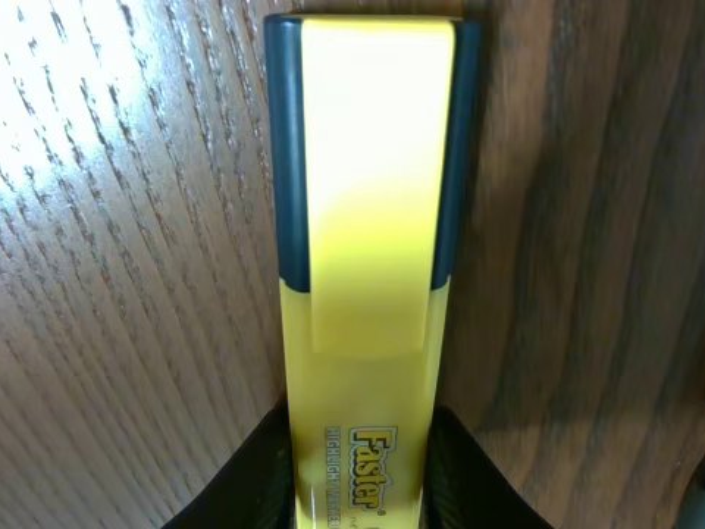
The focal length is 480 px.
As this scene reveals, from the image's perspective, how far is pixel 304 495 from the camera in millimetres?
85

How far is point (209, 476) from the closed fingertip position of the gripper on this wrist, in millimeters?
35

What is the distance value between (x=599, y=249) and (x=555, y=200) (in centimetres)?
1.3

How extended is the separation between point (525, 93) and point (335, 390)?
52mm

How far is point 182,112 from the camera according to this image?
0.065 metres

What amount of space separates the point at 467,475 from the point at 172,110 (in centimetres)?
6.5

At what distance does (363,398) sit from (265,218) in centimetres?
3.2

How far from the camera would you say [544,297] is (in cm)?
8.4

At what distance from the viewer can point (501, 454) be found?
0.347ft

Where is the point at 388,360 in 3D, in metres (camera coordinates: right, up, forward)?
(0.005, -0.014, 0.072)

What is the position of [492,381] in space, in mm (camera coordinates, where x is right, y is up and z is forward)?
(28, -23, 94)

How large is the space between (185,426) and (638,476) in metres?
0.106

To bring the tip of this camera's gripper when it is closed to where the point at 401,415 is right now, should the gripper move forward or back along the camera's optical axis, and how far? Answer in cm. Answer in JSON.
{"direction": "back", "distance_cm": 1.9}

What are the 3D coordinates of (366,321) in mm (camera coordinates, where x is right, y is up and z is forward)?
(2, -8, 69)

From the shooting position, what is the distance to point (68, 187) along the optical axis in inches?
2.73

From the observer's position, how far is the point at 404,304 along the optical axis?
68mm

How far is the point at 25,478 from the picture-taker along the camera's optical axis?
0.335 ft

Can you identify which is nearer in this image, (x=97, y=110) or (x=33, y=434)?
(x=97, y=110)

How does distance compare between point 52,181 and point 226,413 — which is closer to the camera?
point 52,181

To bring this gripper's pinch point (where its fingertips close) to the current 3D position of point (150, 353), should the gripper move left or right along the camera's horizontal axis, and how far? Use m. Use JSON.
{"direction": "left", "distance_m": 0.036}

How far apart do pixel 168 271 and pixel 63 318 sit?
0.84 inches

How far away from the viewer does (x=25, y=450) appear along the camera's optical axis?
98 mm

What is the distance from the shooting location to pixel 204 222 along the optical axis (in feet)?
0.243

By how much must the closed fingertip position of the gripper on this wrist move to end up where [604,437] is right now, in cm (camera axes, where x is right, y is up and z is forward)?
(5.7, -0.5, 1.0)
